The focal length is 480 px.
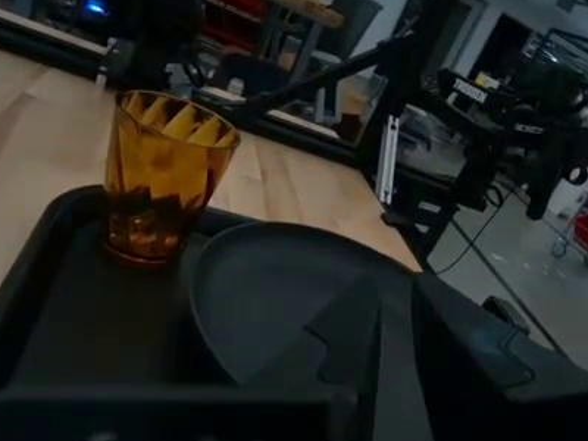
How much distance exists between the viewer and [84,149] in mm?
521

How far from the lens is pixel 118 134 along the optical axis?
13.64 inches

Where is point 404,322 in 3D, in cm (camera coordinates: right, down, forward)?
(10.5, 9.6, 43.8)

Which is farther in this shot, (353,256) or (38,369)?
(353,256)

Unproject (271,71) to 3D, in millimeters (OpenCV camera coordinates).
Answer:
(-118, -823, 2653)

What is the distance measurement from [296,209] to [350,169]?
24.5cm

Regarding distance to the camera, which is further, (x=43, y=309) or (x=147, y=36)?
(x=147, y=36)

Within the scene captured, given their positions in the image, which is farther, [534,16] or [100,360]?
[534,16]

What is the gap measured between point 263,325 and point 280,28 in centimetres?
323.0

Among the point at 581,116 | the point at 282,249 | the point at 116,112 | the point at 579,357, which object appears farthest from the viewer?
the point at 579,357

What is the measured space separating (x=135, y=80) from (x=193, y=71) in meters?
0.106

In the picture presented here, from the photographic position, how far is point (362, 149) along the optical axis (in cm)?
80.5

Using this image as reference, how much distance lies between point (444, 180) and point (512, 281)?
86.20 inches

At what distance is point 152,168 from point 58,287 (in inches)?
3.96

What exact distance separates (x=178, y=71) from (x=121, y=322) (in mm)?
518

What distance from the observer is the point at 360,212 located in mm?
659

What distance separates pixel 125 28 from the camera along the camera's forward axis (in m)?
0.676

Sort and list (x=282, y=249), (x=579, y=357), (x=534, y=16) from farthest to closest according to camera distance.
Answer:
(x=534, y=16)
(x=579, y=357)
(x=282, y=249)

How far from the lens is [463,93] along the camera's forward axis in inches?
34.65

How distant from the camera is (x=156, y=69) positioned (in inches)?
27.60

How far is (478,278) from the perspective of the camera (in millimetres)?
2579

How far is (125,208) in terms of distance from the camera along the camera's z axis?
1.208ft

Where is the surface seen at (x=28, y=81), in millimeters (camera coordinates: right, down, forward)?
(-314, -166, 610)
